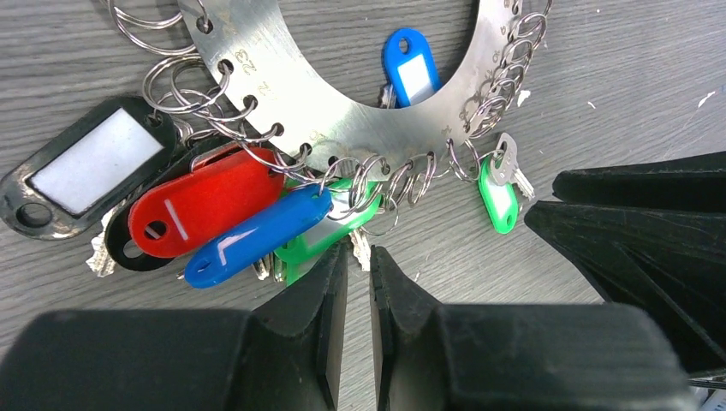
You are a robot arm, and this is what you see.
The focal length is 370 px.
Would tapping the red tag located at <190, 210> from the right move it closer to the middle of the image?
Answer:
no
At a constant speed, which of the black-tagged key located at <107, 154> or the green tag located at <497, 194> would the camera reach sooner if heading straight for it?
Answer:
the black-tagged key
When rendering a z-buffer whose values increase with distance from the camera, which has the larger value, the black-tagged key located at <107, 154> or the green tag located at <497, 194>?
Answer:
the green tag
Is the green tag located at <497, 194> lost if only the left half of the frame is kept?
Answer:
yes
Tallying items from right to left across the image, does the black-tagged key located at <107, 154> get tallied before the blue tag located at <233, 252>?
Answer:
no
If this photo were flipped left to right, would the blue tag located at <233, 252> appear to the right or left of the green tag located at <497, 194>?
Answer:
right
